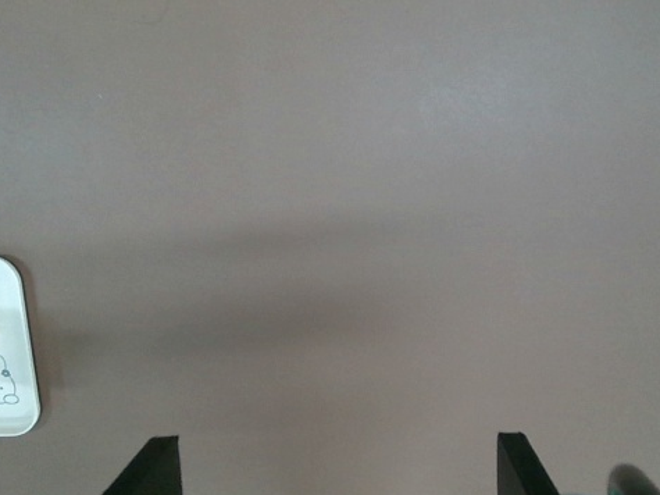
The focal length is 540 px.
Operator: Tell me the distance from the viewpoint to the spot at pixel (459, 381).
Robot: 60.8 centimetres
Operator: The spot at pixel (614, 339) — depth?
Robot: 57.9 centimetres
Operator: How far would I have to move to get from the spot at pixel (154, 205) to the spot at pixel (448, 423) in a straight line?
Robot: 41.6 centimetres
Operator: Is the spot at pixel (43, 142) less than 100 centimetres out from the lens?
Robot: Yes
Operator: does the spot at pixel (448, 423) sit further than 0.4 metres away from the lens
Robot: Yes
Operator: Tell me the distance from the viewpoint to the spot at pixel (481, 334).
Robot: 59.6 centimetres
